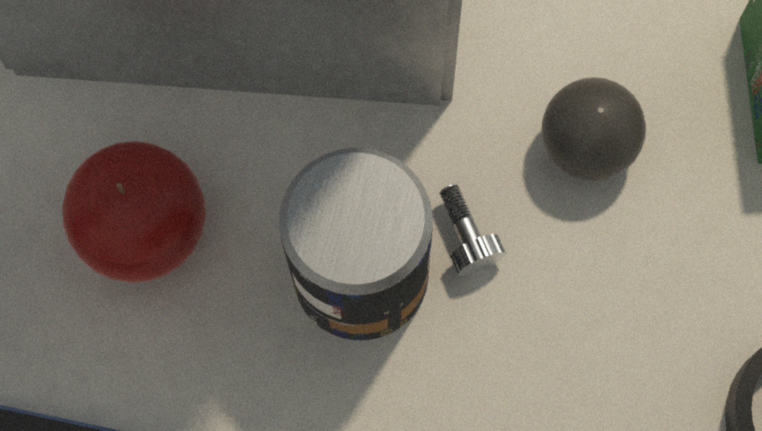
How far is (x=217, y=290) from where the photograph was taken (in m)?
0.783

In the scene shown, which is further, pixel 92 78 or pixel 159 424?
pixel 92 78

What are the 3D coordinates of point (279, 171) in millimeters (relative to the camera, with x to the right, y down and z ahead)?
(-57, -25, 803)

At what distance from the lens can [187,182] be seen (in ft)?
2.444

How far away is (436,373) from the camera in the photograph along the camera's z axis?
0.768 m

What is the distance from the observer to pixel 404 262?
67.2 cm

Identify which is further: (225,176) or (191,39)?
(225,176)

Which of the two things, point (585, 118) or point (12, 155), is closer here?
point (585, 118)

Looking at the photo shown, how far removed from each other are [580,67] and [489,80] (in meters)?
0.053

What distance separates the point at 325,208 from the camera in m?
0.681

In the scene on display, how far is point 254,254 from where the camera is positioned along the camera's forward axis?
789 millimetres

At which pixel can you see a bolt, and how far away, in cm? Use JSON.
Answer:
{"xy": [470, 236], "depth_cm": 77.0}

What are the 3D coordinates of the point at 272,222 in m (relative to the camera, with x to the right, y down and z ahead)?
(-0.061, 0.004, 0.794)

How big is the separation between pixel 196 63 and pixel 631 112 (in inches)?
9.38

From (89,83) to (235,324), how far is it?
0.552 feet

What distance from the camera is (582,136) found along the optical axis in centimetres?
75.2

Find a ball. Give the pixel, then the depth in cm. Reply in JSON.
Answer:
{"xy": [593, 128], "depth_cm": 75.0}

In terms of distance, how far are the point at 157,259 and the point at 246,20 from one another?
0.132m

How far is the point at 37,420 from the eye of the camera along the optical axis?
754 millimetres
